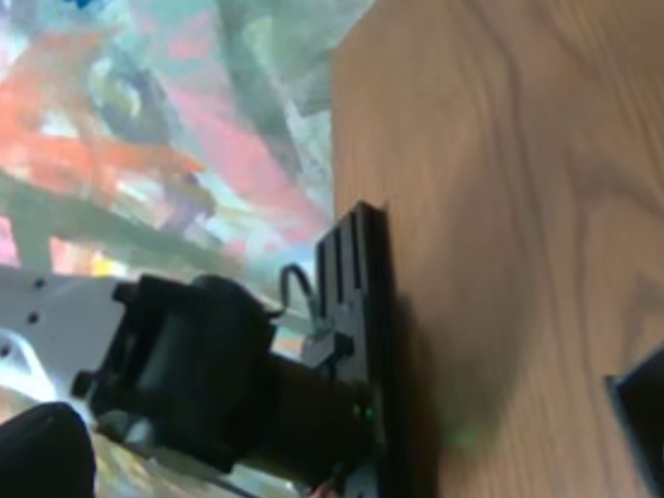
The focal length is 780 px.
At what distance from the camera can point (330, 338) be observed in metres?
0.522

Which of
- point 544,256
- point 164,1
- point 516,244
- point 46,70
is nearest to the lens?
point 544,256

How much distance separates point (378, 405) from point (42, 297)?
0.617 ft

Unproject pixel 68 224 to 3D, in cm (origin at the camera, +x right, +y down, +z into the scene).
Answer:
(-35.7, -3.7, 116.2)

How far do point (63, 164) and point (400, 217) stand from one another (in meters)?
0.640

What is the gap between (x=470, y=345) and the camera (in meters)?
0.456

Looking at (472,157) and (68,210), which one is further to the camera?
(68,210)

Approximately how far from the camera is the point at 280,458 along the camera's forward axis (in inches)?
17.24

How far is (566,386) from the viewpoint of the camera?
0.379 m

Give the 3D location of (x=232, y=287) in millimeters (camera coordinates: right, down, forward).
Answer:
(-50, 19, 430)

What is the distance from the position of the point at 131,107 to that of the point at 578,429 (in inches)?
31.80

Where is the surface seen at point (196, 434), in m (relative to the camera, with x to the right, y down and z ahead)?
(-0.062, 0.087, 0.398)

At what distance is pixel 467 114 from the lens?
1.912 ft

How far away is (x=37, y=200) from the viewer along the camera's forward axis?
1.132 m

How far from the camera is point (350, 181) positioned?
0.708m

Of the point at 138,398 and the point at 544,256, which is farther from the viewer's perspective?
the point at 544,256

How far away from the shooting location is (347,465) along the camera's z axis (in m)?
0.449

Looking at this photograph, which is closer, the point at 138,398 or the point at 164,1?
the point at 138,398

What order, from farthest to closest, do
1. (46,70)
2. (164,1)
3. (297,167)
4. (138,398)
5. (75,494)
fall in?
(297,167), (46,70), (164,1), (138,398), (75,494)

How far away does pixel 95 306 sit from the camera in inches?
16.01

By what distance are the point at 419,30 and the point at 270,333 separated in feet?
1.351

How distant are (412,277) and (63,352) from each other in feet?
0.770

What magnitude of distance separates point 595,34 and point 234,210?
72.9 cm
